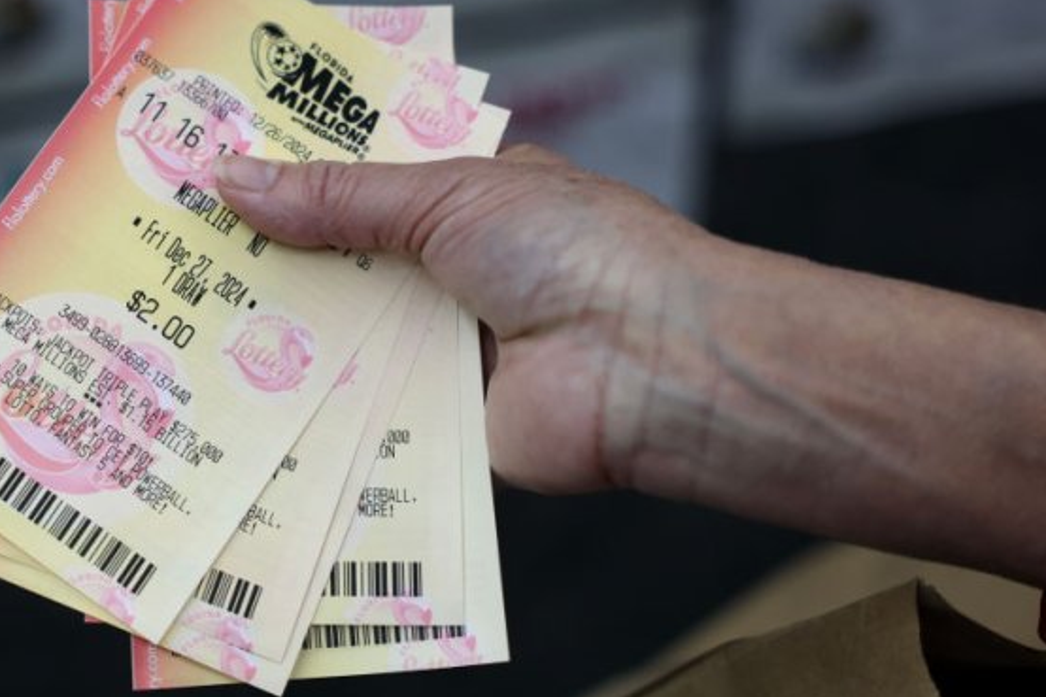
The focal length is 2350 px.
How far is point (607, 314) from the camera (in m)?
0.500
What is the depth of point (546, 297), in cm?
50.1
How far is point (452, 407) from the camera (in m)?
0.507
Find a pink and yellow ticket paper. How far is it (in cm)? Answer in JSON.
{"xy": [157, 295], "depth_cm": 50.0}
